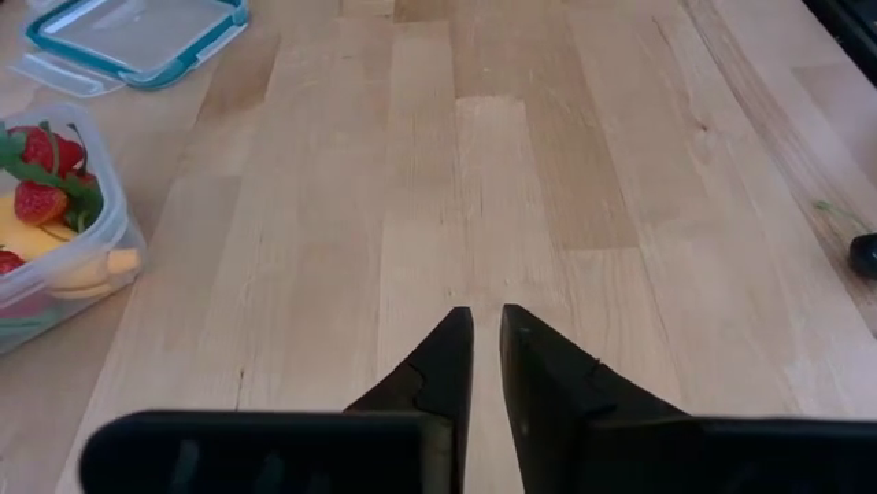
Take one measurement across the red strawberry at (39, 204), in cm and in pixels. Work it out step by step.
Real size ≈ 2.1 cm
Opposite edges: (35, 226), (44, 185)
Apparent size = √((44 - 35)² + (226 - 185)²) = 42 px
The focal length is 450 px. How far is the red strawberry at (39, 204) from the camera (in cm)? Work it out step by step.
Distance = focal length × real size / apparent size = 450 × 2.1 / 42 = 22.5 cm
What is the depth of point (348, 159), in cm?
28.9
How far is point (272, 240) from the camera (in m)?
0.26
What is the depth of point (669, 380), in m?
0.20
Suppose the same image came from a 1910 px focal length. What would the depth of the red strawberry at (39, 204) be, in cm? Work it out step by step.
Distance = focal length × real size / apparent size = 1910 × 2.1 / 42 = 95.5 cm
